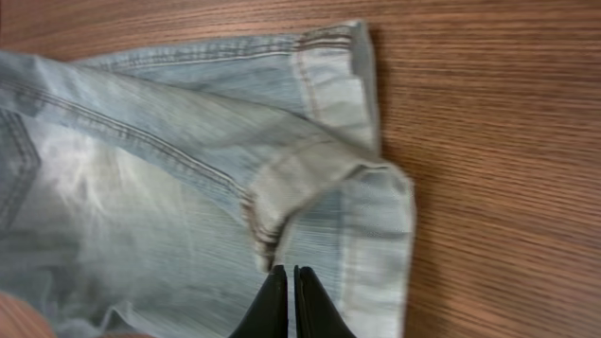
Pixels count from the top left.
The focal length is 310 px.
Query: the depth at the point at 229,165 in centimeters? Round it.
Result: 18cm
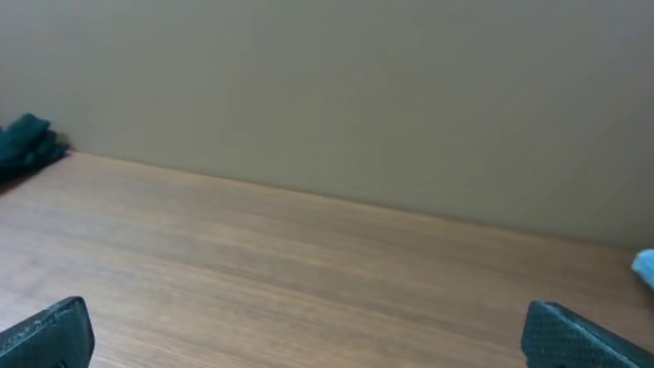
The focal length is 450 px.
Query: the depth at the point at 158,315 in centimeters? Round it.
Result: 41cm
